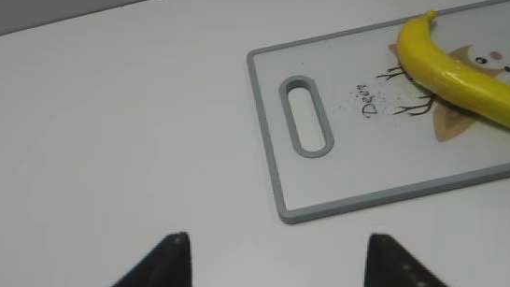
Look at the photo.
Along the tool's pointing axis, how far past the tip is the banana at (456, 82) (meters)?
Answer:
0.326
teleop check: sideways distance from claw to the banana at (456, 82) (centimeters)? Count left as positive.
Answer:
-17.1
